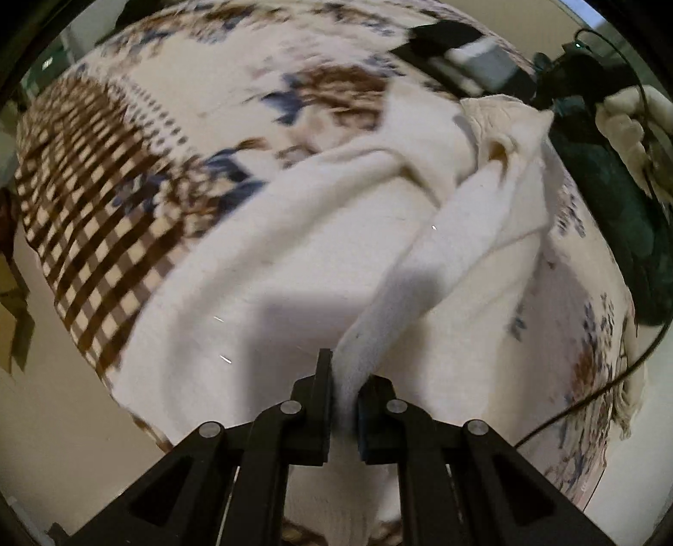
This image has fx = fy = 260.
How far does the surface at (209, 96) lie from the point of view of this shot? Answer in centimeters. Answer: About 22.0cm.
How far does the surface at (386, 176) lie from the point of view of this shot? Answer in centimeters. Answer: About 22.0cm.
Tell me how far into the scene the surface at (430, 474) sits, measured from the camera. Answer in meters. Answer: About 0.044m.
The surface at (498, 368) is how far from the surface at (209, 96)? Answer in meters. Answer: About 0.421m.
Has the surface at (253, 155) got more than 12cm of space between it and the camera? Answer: Yes.
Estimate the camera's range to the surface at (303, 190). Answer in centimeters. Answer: About 19.2cm.
